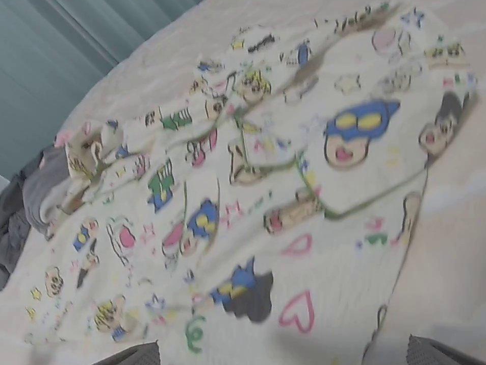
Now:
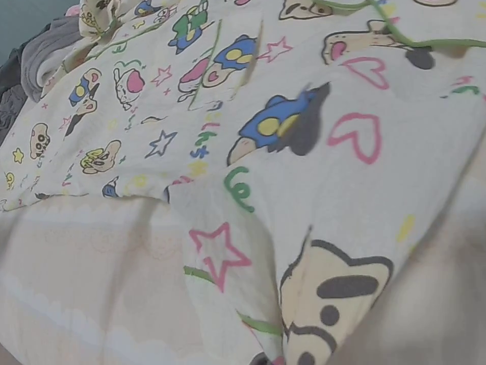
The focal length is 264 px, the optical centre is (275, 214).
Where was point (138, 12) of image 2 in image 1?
[118, 156]
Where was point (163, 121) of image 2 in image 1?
[154, 284]
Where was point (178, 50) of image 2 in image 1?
[156, 209]
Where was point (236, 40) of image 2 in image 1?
[201, 204]
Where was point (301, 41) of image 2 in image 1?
[250, 206]
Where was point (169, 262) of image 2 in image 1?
out of view
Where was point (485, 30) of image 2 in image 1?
[396, 174]
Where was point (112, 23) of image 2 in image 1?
[98, 165]
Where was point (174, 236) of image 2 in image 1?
out of view
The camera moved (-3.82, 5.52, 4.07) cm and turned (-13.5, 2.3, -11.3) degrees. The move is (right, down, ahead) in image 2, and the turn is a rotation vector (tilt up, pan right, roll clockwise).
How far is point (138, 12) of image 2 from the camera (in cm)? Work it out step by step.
Match in image 1: (118, 156)
Lens distortion: too large to triangulate
Depth by eye ≈ 27.6 cm
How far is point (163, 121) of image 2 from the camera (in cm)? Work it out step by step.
Match in image 1: (154, 284)
Lens distortion: too large to triangulate
Depth by eye ≈ 16.9 cm
